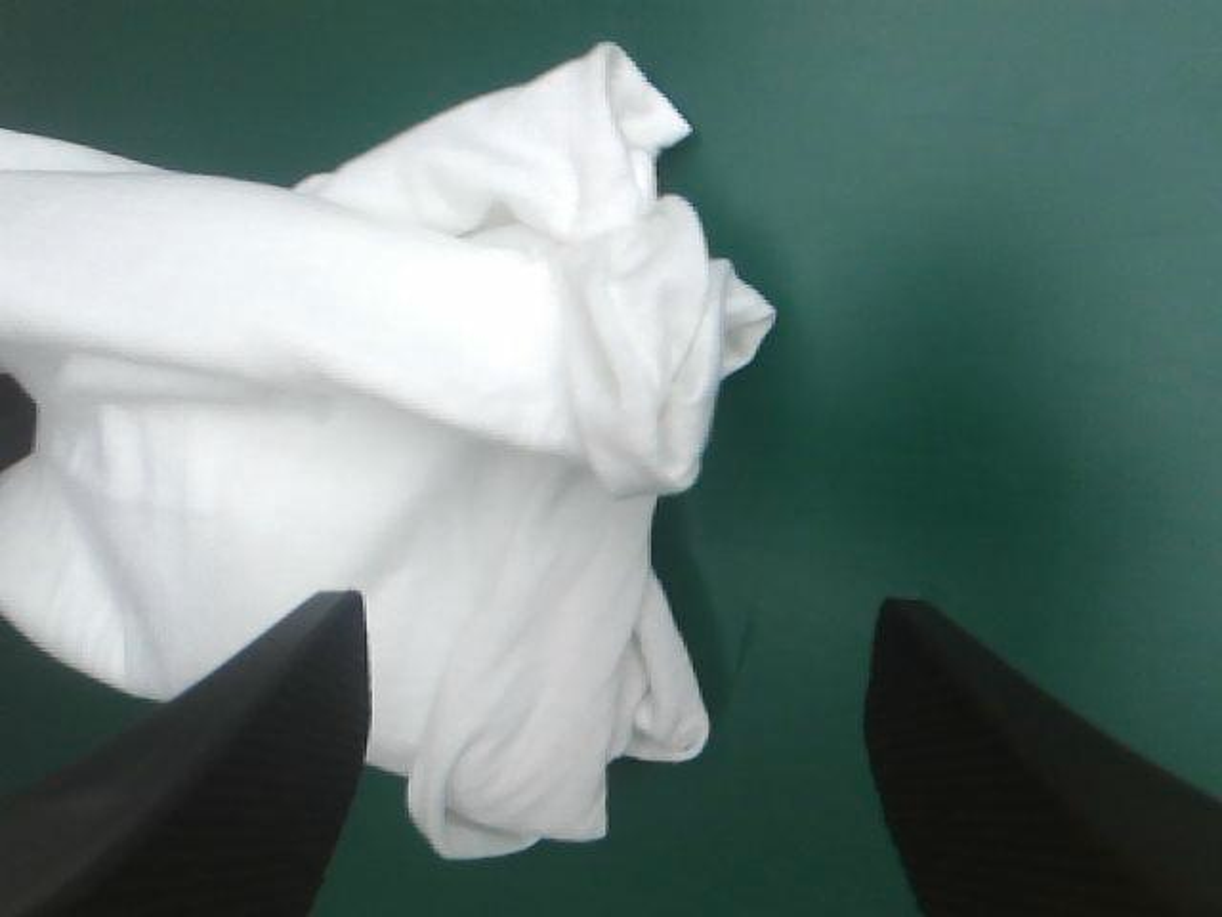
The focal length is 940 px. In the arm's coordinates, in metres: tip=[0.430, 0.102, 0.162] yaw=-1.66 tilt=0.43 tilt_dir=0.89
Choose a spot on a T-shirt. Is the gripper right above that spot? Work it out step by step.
T-shirt: pixel (382, 383)
Going straight down, the gripper lands at: (754, 524)
Gap right in the image: about -0.060 m
Gap up in the image: about 0.031 m
Image right, in the arm's axes = (cos(yaw), sin(yaw)) = (cos(-1.66), sin(-1.66)) = (-0.089, -0.996)
Image up, in the arm's axes = (-sin(yaw), cos(yaw)) = (0.996, -0.089)
Move = gap right * image right + gap up * image up = -0.060 * (-0.089, -0.996) + 0.031 * (0.996, -0.089) = (0.036, 0.057) m
Goal = tip + move = (0.430, 0.102) + (0.036, 0.057) = (0.466, 0.159) m
Length of the move = sqrt(0.036^2 + 0.057^2) = 0.067 m
Lined up (within 0.02 m)? 0.067 >= 0.02, so no
